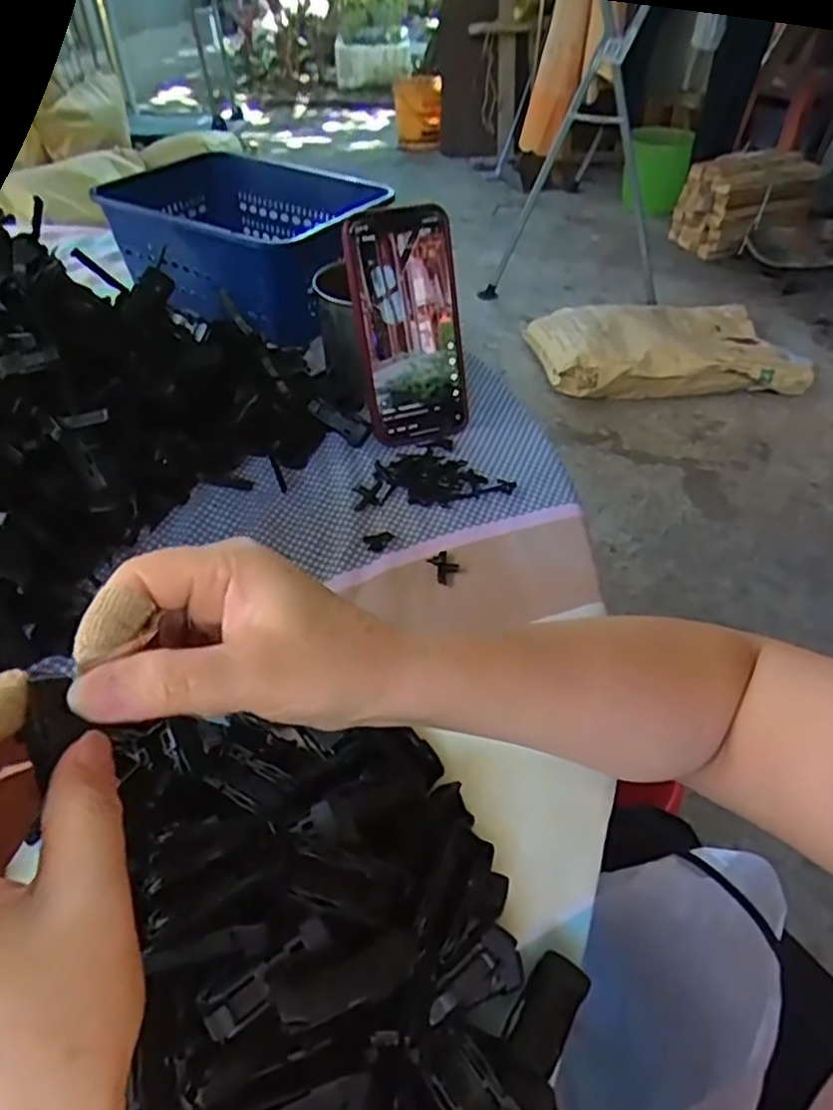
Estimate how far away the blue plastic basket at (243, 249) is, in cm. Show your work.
Edges: (94, 196), (392, 190)
True span across the line of sight ≈ 29.0 cm
Apparent span = √((392 − 94)² + (196 − 190)²) = 298 px
Focal length ≈ 690 px
Depth = focal length × true span ÷ apparent span = 690 × 29.0 ÷ 298 = 67.1 cm
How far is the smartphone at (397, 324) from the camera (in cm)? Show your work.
Edges: (393, 205), (418, 443)
True span across the line of sight ≈ 17.4 cm
Apparent span = √((418 − 393)² + (443 − 205)²) = 239 px
Depth = focal length × true span ÷ apparent span = 690 × 17.4 ÷ 239 = 50.2 cm
